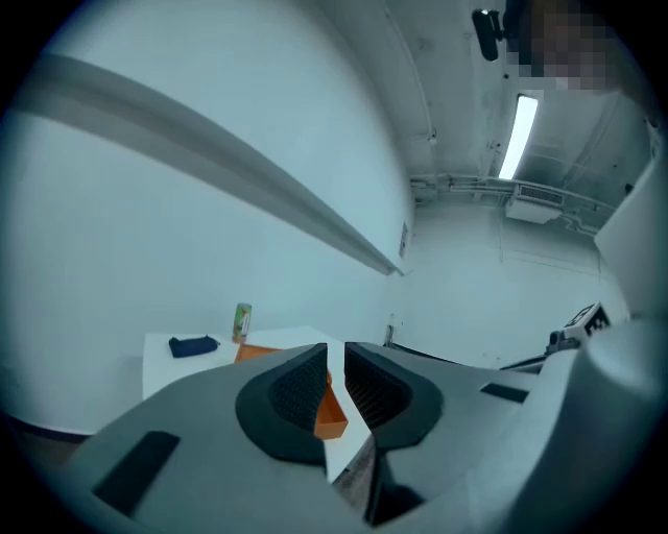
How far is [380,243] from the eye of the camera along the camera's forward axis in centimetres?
160.3

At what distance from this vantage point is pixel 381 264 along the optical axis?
85.56 inches

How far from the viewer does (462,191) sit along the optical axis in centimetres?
216.1

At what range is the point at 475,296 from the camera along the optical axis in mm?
2194

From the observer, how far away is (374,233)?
143.4 cm

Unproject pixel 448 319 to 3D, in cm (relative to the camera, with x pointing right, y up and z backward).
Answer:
(201.2, -95.2, -235.7)

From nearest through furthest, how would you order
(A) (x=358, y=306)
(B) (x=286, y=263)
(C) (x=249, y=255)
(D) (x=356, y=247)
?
(C) (x=249, y=255) < (B) (x=286, y=263) < (D) (x=356, y=247) < (A) (x=358, y=306)

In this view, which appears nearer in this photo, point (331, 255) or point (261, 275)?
point (261, 275)

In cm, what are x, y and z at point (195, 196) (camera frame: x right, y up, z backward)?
(-54.4, 27.3, -47.0)

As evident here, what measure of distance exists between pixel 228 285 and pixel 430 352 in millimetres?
3166

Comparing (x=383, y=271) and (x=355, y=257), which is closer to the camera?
(x=355, y=257)

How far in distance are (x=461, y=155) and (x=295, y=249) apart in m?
2.77

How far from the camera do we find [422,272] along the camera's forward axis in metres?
2.77

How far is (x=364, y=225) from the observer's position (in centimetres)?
126.8

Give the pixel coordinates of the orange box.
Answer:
[333, 413]

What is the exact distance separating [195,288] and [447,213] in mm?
3779

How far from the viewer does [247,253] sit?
69.9 cm

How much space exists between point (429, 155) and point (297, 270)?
2.41m
